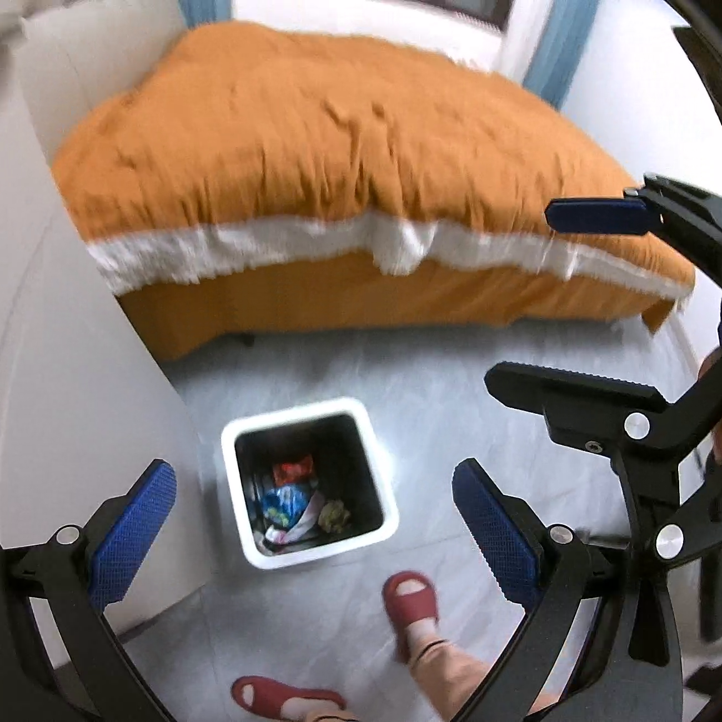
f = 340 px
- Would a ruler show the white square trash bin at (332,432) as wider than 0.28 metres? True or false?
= False.
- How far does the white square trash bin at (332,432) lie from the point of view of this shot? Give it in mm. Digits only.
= 570
